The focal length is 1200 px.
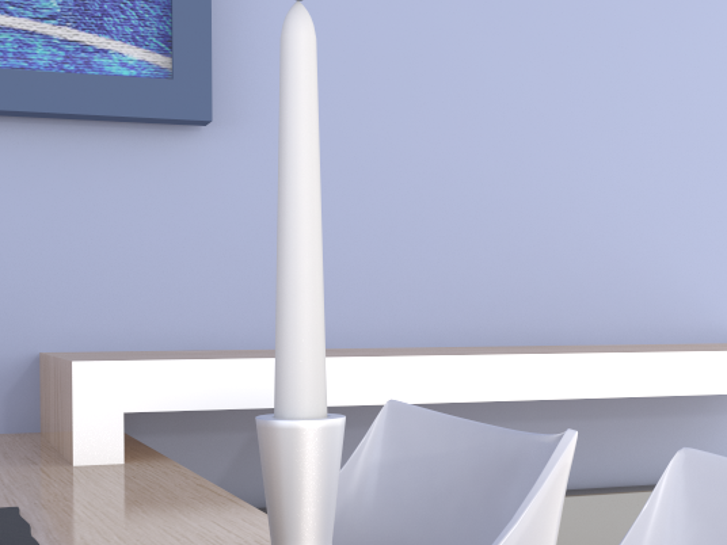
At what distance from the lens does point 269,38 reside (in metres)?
1.97

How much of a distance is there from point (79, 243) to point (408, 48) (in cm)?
64

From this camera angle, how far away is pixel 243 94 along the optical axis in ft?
6.41

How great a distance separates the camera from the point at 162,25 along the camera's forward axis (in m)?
1.84

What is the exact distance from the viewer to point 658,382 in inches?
65.3

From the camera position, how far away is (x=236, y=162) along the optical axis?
195 centimetres

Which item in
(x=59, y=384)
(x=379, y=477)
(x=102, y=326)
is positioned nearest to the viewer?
(x=379, y=477)

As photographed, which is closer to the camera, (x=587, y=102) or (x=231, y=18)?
(x=231, y=18)

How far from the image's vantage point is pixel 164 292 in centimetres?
190

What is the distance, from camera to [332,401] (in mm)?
1500

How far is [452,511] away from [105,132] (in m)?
0.90

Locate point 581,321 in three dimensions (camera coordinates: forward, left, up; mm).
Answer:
(2145, -389, -89)

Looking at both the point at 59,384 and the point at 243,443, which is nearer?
the point at 59,384

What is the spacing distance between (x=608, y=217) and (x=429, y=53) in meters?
0.44

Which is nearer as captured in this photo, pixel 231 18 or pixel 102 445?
pixel 102 445

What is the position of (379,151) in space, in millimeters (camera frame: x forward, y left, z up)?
(2029, -26, 202)

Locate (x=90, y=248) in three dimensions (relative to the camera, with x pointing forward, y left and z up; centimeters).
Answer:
(186, 42, 4)

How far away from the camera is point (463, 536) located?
1.28 m

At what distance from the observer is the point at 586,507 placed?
2045mm

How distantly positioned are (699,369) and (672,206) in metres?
0.60

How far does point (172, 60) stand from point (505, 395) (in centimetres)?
73

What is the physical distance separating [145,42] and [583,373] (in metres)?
0.82

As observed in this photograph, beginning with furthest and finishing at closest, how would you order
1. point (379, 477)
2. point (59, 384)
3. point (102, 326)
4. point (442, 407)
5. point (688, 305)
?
point (688, 305)
point (442, 407)
point (102, 326)
point (59, 384)
point (379, 477)
